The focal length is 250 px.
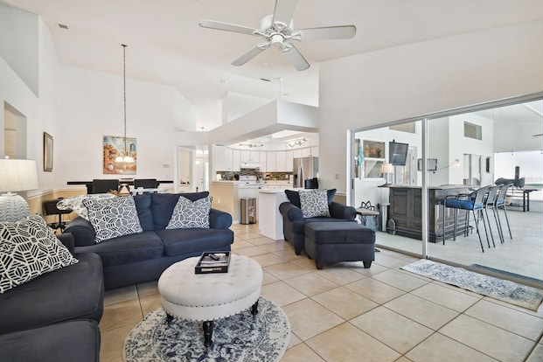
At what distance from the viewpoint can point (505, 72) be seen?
2.70 meters

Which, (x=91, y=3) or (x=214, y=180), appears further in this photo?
(x=214, y=180)

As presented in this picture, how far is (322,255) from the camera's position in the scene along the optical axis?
3.11m

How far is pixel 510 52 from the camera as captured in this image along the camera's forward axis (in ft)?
8.75

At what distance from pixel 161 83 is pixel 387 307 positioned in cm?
795

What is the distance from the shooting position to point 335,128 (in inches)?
187

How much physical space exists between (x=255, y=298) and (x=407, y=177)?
3.74m

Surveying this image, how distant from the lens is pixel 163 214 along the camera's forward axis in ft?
10.9

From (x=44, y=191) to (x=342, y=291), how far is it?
552 cm

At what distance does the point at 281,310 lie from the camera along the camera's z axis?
2.20 m

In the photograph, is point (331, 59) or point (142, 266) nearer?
point (142, 266)

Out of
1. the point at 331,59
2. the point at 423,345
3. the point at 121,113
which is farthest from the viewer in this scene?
the point at 121,113

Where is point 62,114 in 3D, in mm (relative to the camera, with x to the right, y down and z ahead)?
(-5245, -1660, 6215)

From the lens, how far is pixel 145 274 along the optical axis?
261 centimetres

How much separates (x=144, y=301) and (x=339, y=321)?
6.02ft

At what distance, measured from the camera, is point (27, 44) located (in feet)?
13.3

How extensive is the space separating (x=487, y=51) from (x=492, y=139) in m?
1.11

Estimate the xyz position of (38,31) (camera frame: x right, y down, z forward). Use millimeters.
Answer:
(-3924, -2533, 4169)

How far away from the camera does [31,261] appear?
1.69 m

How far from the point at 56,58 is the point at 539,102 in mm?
8709

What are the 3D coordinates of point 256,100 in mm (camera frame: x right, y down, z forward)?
(-474, -2608, 7929)

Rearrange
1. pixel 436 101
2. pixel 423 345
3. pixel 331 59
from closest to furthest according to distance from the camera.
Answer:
1. pixel 423 345
2. pixel 436 101
3. pixel 331 59

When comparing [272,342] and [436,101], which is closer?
[272,342]
